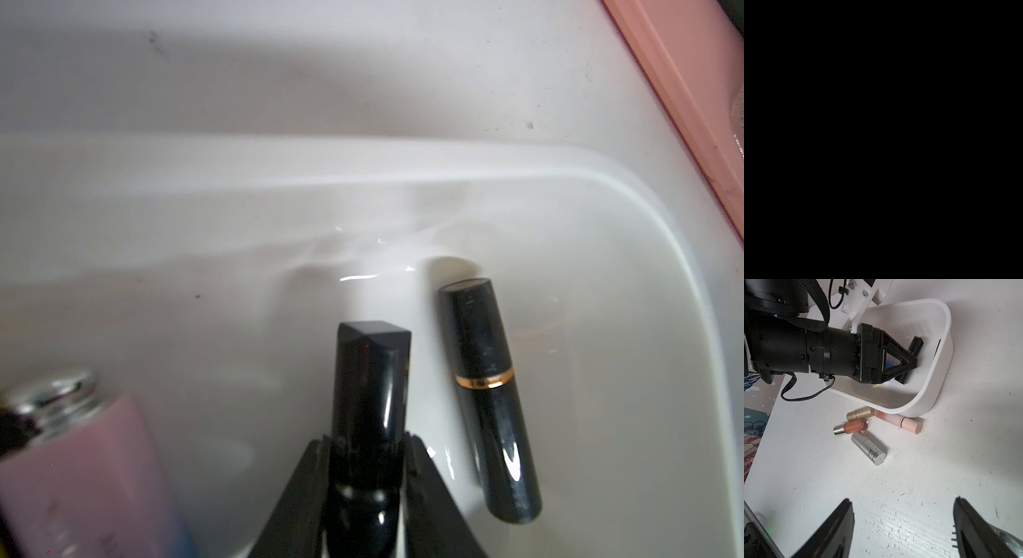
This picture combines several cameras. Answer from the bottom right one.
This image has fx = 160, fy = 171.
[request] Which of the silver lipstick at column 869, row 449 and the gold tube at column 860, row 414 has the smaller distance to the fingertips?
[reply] The silver lipstick.
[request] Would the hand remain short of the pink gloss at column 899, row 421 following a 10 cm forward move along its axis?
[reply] Yes.
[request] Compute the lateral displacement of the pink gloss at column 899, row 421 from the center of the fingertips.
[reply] 0.5 cm left.
